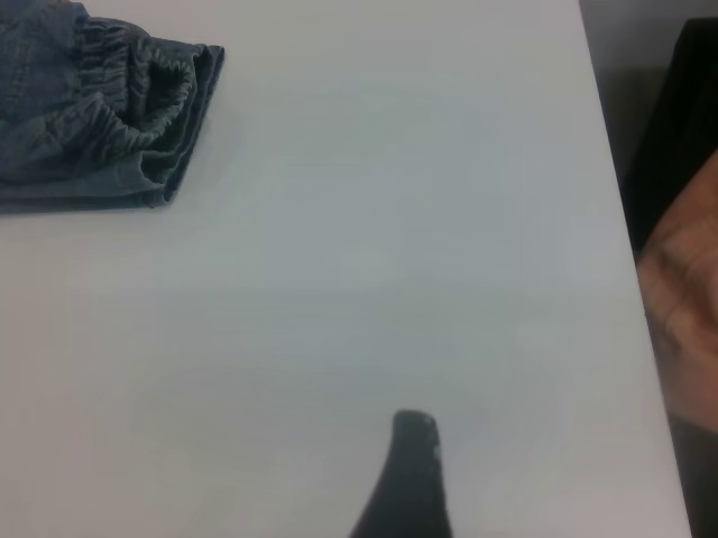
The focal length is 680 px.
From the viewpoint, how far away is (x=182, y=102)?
47.6cm

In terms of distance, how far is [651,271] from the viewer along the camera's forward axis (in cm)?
60.6

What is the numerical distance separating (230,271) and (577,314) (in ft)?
0.782

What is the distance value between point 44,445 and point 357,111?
0.340m

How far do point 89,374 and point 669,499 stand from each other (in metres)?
0.356

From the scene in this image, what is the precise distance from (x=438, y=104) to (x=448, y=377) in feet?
0.817

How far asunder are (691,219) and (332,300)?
33.7cm

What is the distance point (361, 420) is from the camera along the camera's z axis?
0.419 metres

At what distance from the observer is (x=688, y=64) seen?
2.413 ft

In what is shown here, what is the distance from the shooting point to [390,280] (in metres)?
0.475

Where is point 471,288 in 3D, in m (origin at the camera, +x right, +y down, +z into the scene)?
(0.082, 0.009, 0.472)

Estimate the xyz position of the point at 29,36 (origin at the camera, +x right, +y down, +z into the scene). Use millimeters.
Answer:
(-234, -173, 498)

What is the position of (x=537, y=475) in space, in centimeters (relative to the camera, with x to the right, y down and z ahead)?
(10.9, 11.8, 40.3)

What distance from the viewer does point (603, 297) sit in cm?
47.1

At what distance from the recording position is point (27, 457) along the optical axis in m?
0.403

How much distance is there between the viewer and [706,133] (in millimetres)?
750

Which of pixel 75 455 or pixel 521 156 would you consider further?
pixel 521 156

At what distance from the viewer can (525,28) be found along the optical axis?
24.75 inches

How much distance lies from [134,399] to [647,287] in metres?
0.436
